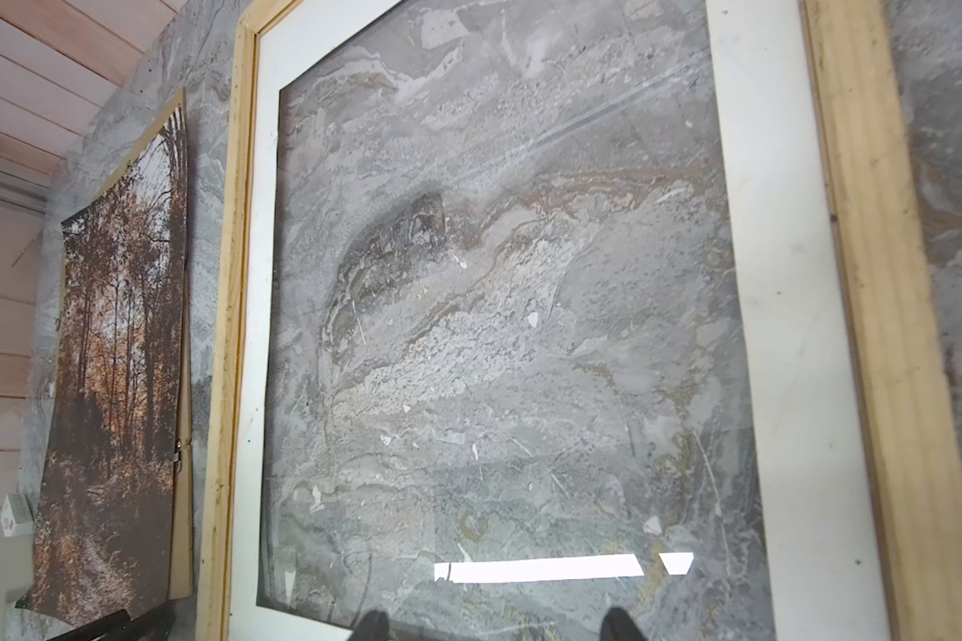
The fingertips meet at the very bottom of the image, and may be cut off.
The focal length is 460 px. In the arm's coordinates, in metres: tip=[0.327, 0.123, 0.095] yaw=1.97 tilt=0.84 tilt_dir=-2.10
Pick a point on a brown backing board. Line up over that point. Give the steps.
Brown backing board: pixel (922, 502)
Where the gripper would land: (616, 561)
Gap right in the image ≈ 0.081 m
Gap up in the image ≈ 0.023 m
Image right, in the arm's axes = (cos(yaw), sin(yaw)) = (cos(1.97), sin(1.97)) = (-0.389, 0.921)
Image up, in the arm's axes = (-sin(yaw), cos(yaw)) = (-0.921, -0.389)
Move = gap right × image right + gap up × image up = 0.081 × (-0.389, 0.921) + 0.023 × (-0.921, -0.389) = (-0.053, 0.066) m
New position = tip + move = (0.327, 0.123) + (-0.053, 0.066) = (0.274, 0.189) m
Length of the move = √((-0.053)² + 0.066²) = 0.085 m
Lined up to begin with (within 0.02 m)? 0.085 ≥ 0.02, so no
